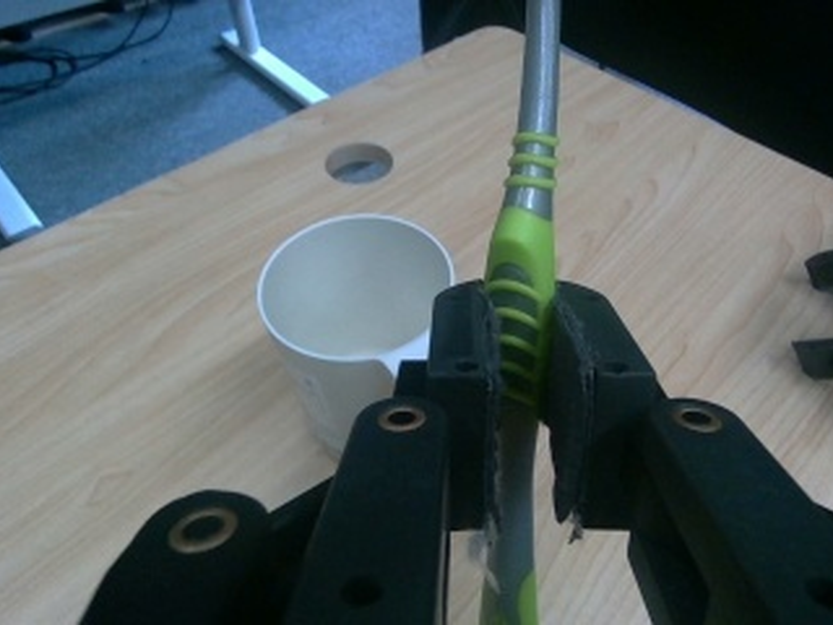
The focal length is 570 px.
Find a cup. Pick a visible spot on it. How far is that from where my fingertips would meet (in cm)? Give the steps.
Where the fingertips would meet: pixel (511, 350), depth ≈ 11.4 cm
Cup: pixel (355, 277), depth ≈ 26.0 cm
Forward = object depth - fingertip depth = 26.0 - 11.4 = 14.6 cm
Right of the fingertips ≈ -5.9 cm
Down from the fingertips ≈ -2.4 cm
Straight-line distance = sqrt(forward^2 + right^2 + down^2) = sqrt(14.6^2 + (-5.9)^2 + (-2.4)^2) = 15.9 cm
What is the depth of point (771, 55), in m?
1.041
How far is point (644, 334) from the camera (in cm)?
33.0
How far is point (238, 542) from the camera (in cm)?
5.6
